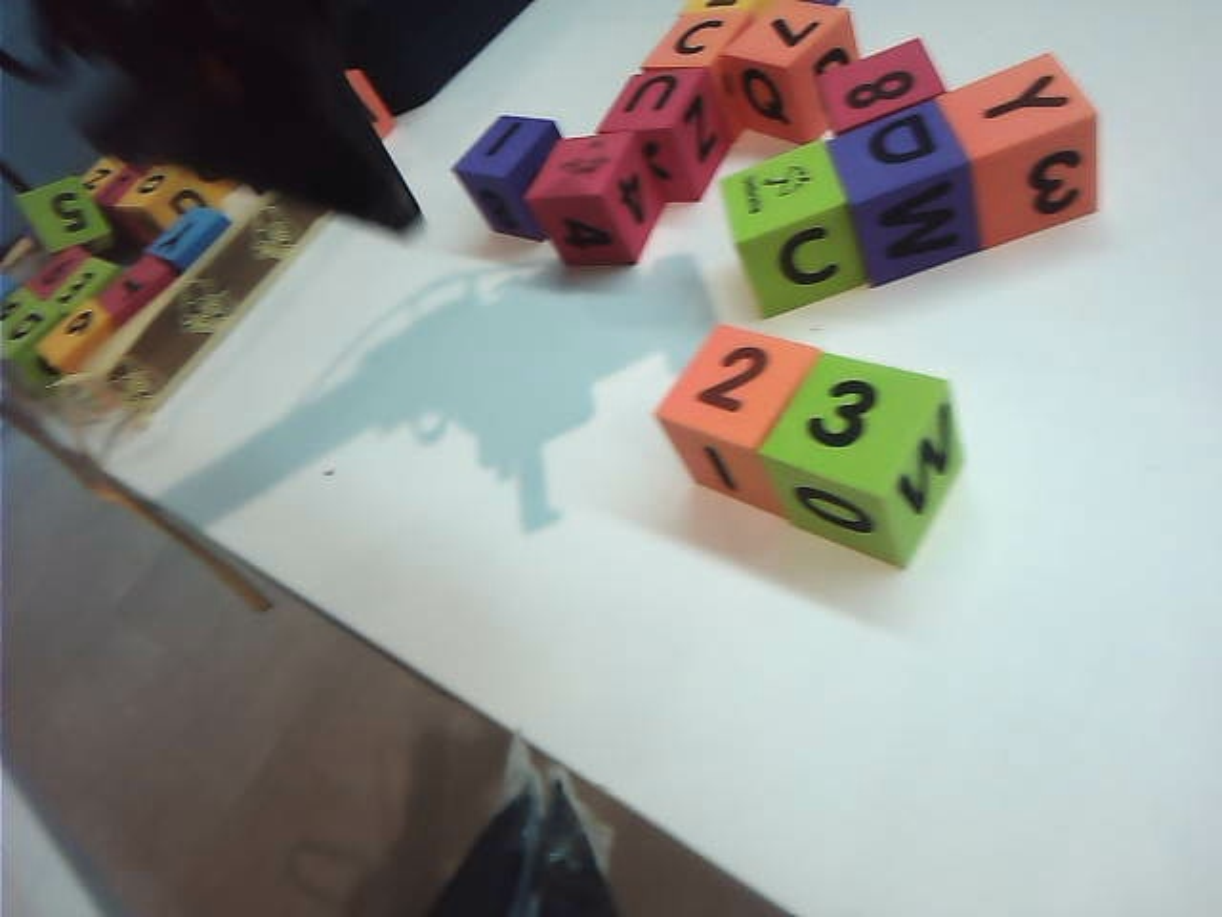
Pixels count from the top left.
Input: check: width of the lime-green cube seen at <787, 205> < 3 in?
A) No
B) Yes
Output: B
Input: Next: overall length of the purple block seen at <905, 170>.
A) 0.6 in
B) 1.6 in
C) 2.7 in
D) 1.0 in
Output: C
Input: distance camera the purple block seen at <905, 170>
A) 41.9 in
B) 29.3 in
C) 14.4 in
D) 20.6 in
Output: C
